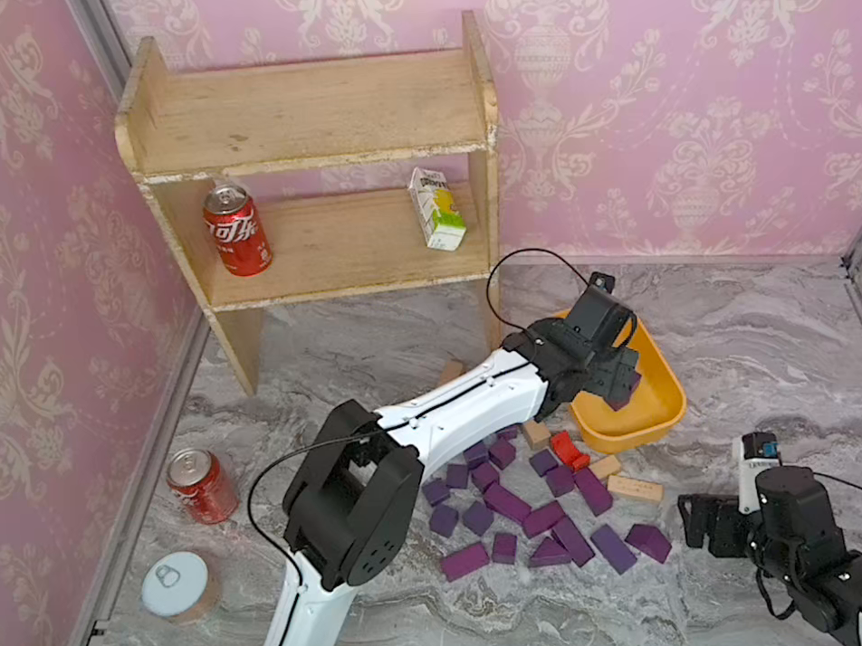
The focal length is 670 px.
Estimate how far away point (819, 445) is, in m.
0.993
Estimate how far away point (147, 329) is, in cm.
106.1
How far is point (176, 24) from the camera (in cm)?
92.4
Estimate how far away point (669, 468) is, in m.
0.975
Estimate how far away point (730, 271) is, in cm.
121.8
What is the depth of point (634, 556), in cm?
88.4
